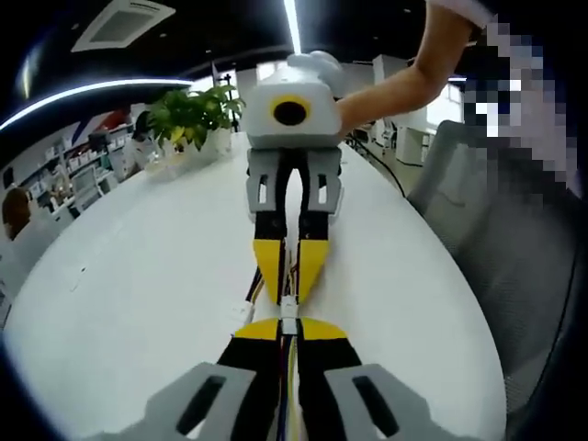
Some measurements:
Question: which of pixel 300,269 and pixel 254,372 does the camera see from farther away
Answer: That would be pixel 300,269.

Question: Of pixel 243,260 and pixel 231,188, which has the smaller depth?
Answer: Pretty sure it's pixel 243,260.

Question: What distance separates pixel 323,286 from the camera?
Answer: It's roughly 178 millimeters from the lens.

Question: Depth reading at pixel 192,317?
Answer: I'd say 151 millimeters.

